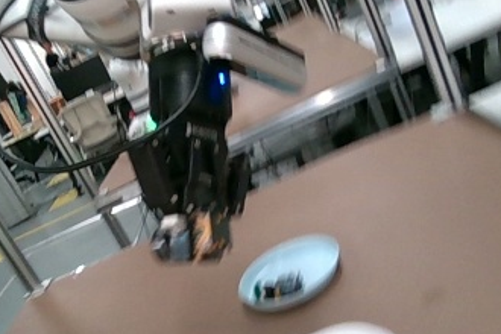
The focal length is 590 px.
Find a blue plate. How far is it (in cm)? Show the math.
Position in the image: (310, 255)
Edge pixels: (240, 299), (339, 249)
Span in the image = √((339 - 240)² + (299 - 249)²) = 111 px
Actual span ≈ 18.7 cm
Distance from the camera = focal length × actual span / span in the image = 590 × 18.7 / 111 = 99.4 cm
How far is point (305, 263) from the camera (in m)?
1.01
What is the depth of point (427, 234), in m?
0.94
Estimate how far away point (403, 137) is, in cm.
134.6
